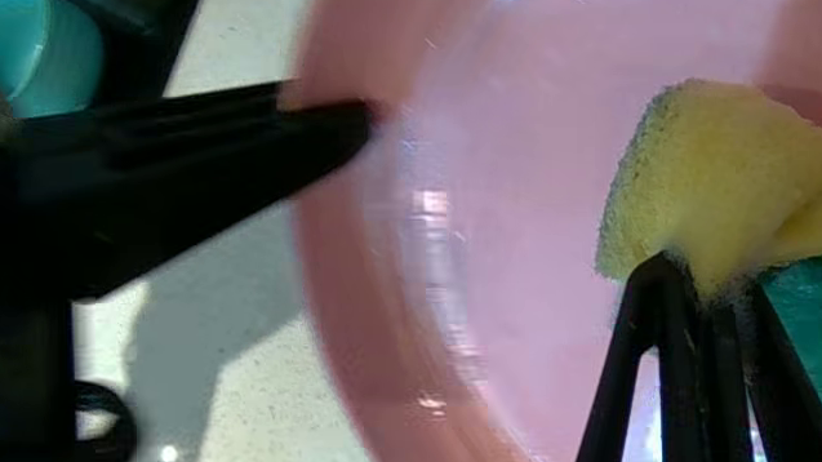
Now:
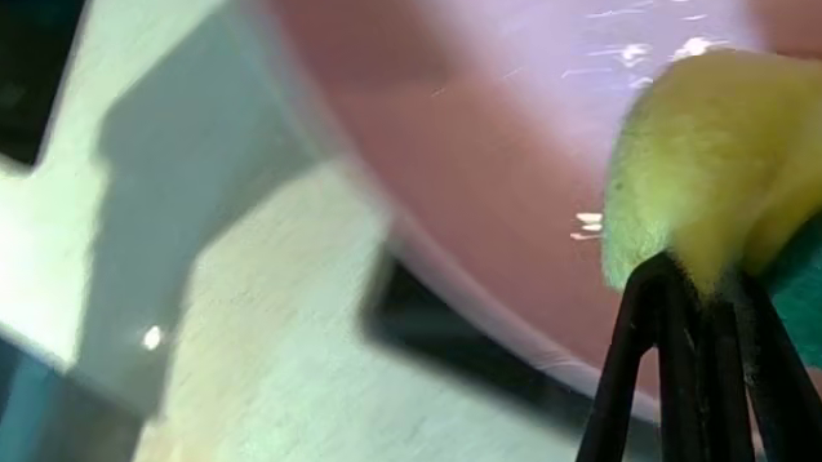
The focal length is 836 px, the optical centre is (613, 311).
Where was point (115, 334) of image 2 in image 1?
[144, 451]
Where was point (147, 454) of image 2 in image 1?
out of view
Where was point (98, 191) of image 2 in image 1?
[142, 315]
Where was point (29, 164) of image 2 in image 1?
hidden
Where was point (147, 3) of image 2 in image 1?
hidden
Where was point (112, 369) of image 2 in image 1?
out of view
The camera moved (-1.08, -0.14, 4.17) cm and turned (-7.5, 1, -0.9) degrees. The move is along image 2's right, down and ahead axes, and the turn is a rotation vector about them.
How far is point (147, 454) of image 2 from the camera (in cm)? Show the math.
In image 1: out of view, so can't triangulate
Depth ≈ 172.8 cm
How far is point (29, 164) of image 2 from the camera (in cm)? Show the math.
In image 1: hidden, so can't triangulate
Depth ≈ 54.9 cm
